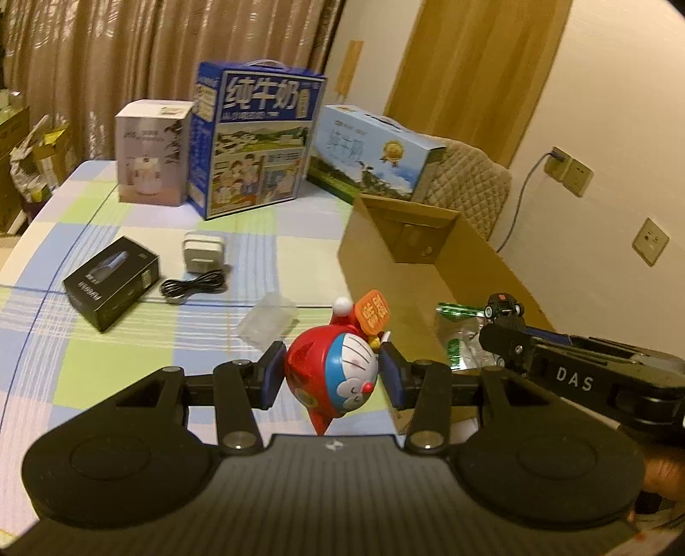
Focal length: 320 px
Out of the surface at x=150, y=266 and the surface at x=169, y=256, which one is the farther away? The surface at x=169, y=256
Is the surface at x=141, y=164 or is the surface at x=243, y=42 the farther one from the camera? The surface at x=243, y=42
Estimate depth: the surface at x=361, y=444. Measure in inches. Approximately 2.4 inches
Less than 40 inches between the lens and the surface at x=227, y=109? Yes
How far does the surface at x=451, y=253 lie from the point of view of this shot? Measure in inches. Approximately 23.0 inches
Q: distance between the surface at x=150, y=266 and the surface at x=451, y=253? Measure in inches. Approximately 20.2 inches
